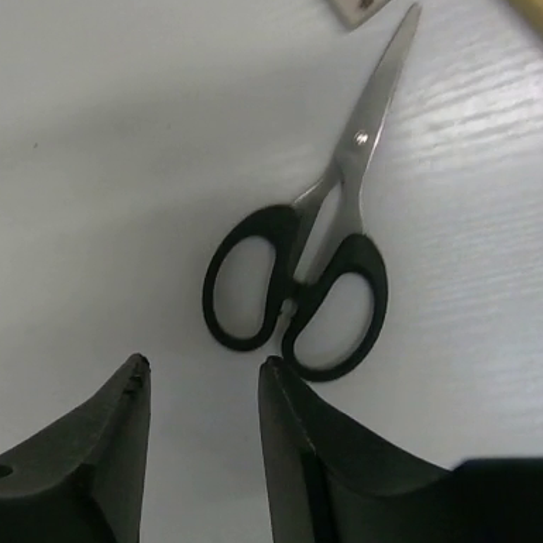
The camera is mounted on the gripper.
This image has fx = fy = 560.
My fingers vs the black scissors: how far apart, left to right?
a) left by 1.0 inches
b) right by 1.0 inches
b

What distance along the pointing axis separates the jaws from the black scissors?
a) 2.0 inches
b) 2.9 inches
a

